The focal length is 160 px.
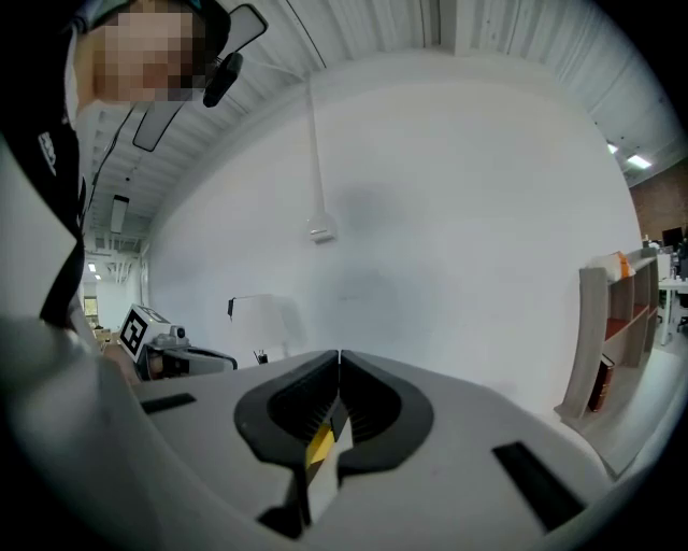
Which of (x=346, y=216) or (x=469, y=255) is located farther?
(x=346, y=216)

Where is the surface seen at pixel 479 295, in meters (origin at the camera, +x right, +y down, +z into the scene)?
(0.449, 0.082, 0.423)

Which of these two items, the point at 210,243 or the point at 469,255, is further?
the point at 210,243

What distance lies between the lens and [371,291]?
1.775ft

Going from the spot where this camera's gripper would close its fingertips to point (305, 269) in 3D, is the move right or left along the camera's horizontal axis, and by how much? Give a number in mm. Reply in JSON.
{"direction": "left", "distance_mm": 132}

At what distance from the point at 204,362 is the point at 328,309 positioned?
1.468ft

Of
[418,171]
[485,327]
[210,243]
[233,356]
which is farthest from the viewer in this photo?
[210,243]

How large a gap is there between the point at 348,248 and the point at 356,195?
0.204 meters

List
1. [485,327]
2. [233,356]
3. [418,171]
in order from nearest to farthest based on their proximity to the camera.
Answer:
[485,327]
[418,171]
[233,356]

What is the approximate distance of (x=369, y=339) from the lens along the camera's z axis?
0.532 metres

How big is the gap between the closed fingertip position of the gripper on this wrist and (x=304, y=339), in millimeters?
574

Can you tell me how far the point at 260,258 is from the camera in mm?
709

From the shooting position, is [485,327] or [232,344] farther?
[232,344]

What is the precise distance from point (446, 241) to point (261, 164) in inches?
38.61

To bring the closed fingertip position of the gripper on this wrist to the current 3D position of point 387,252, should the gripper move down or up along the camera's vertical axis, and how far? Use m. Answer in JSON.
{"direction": "up", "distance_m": 0.113}

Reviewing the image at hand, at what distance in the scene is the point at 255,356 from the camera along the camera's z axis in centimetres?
70.3

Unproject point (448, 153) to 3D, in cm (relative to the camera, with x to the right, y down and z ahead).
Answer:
(40.7, -44.1, 46.2)

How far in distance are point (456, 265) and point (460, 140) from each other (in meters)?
0.506

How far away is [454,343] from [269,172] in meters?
1.102

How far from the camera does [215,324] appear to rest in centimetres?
82.4

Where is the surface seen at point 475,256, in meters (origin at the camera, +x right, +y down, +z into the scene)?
(0.437, -0.044, 0.434)

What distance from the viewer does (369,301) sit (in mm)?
541

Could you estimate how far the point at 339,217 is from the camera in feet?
1.935

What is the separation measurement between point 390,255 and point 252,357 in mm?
822

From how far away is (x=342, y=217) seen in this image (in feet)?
1.924

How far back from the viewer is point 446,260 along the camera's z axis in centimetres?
46.6

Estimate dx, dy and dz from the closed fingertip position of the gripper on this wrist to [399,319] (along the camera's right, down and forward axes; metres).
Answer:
(0.201, 0.109, 0.399)
